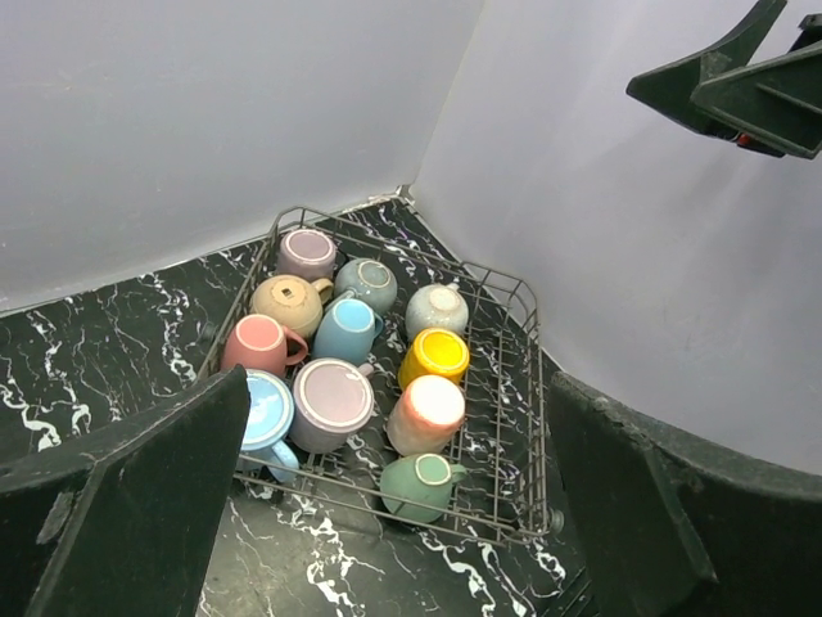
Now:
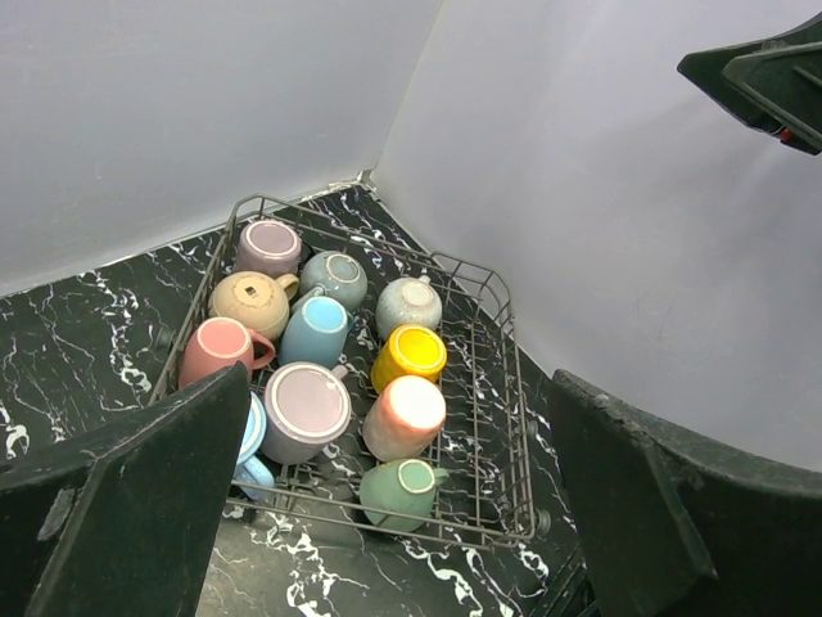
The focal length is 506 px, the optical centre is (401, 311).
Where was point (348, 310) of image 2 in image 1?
[377, 313]
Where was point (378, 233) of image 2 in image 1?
[413, 243]
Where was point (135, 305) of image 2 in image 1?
[186, 304]
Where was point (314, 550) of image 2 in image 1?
[334, 534]
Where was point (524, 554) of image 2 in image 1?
[541, 555]
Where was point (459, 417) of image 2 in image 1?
[482, 419]
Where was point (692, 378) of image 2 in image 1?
[721, 389]
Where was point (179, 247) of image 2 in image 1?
[227, 253]
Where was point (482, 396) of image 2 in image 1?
[507, 401]
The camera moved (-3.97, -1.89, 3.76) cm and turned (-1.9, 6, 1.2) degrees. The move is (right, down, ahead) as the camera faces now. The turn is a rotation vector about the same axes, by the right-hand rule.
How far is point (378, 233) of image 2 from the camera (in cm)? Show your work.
Match in image 1: (413, 243)
Lens distortion: small
Without the rotation = (413, 243) rotated by (1.9, -6, -1.2) degrees = (358, 226)
Disparity in x = 358 - 378 = -20 px
Pixels from centre = 358 - 401 = -43 px
Depth = (focal length * move right - pixels from centre * move ahead) / disparity = (506 * (-3.97) - (-43) * 3.76) / (-20) = (-2008.82 - (-161.68)) / (-20) = -1847.14 / (-20) = 92.4 cm
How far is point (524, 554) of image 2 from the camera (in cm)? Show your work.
Match in image 1: (541, 555)
Lens distortion: small
Without the rotation = (541, 555) rotated by (1.9, -6, -1.2) degrees = (488, 527)
Disparity in x = 488 - 524 = -36 px
Pixels from centre = 488 - 401 = 87 px
Depth = (focal length * move right - pixels from centre * move ahead) / disparity = (506 * (-3.97) - 87 * 3.76) / (-36) = (-2008.82 - 327.12) / (-36) = -2335.94 / (-36) = 64.9 cm
